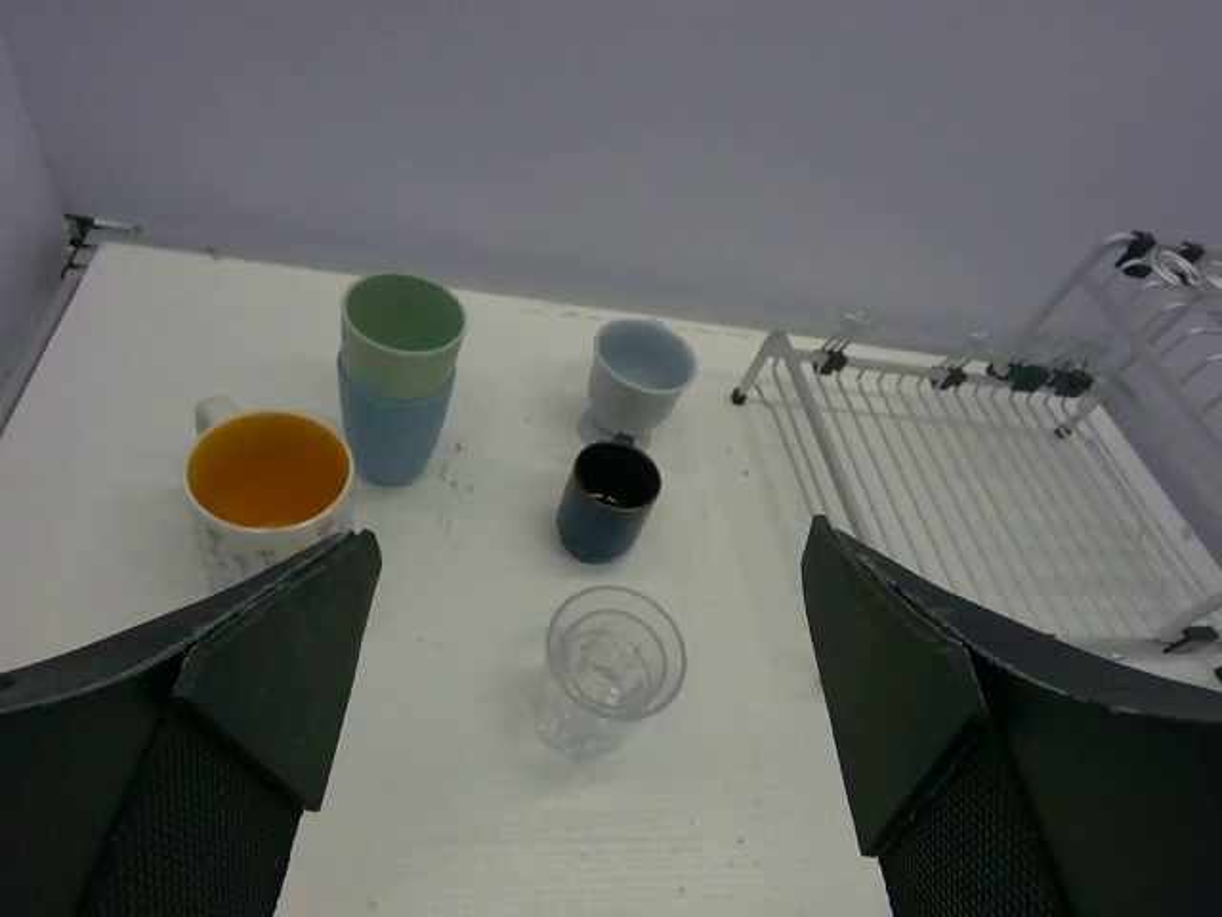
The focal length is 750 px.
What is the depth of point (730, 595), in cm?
58.5
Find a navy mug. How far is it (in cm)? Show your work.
Position in the image: (613, 488)
Edges: (577, 558), (633, 445)
Size in pixels = sqrt((633 - 577)^2 + (558 - 445)^2) = 126 px
Actual size ≈ 9.4 cm
Depth = focal length * actual size / size in pixels = 750 * 9.4 / 126 = 56.0 cm
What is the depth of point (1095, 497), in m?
0.799
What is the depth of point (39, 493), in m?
0.482
